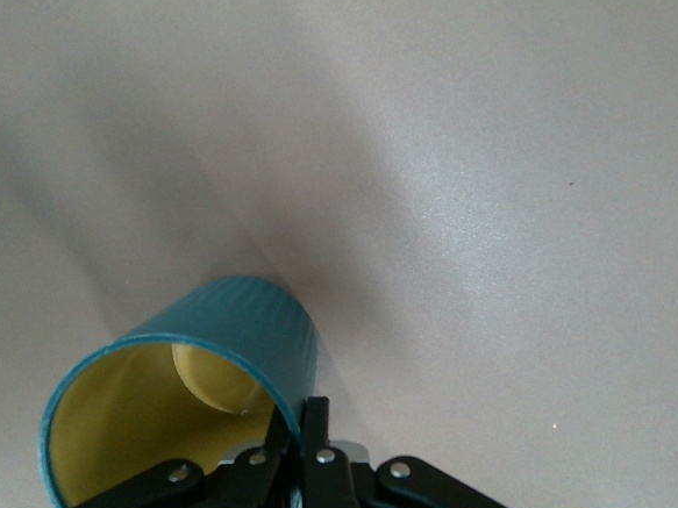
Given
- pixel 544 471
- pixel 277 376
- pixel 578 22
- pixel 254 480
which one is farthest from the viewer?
pixel 544 471

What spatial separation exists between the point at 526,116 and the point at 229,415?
0.624 feet

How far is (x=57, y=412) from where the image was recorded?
5.20 inches

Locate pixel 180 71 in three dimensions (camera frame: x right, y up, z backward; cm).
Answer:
(-7.2, 8.3, -20.2)

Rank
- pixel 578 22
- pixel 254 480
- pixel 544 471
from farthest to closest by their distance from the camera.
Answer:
pixel 544 471
pixel 578 22
pixel 254 480

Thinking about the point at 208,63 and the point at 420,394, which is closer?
the point at 208,63

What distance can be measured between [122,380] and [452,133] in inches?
6.82

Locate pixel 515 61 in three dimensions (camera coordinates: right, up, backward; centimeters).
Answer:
(7.7, 8.4, -19.6)

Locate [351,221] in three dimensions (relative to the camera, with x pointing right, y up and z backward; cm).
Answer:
(0.6, 1.5, -21.0)

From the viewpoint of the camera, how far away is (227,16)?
0.197 meters

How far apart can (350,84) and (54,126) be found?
0.140 meters

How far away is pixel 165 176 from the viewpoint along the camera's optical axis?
0.210 meters

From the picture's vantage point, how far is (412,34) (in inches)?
7.71

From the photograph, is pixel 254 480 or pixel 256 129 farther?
pixel 256 129

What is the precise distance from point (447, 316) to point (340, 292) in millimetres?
53

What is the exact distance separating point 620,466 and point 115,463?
0.765 feet

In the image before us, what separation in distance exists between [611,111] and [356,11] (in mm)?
120

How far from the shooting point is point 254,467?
113mm

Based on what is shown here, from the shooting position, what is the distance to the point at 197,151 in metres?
0.208

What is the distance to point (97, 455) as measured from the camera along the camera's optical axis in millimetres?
149

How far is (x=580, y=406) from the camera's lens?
0.221 meters

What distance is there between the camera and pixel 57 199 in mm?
214

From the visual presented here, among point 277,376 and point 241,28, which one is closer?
point 277,376
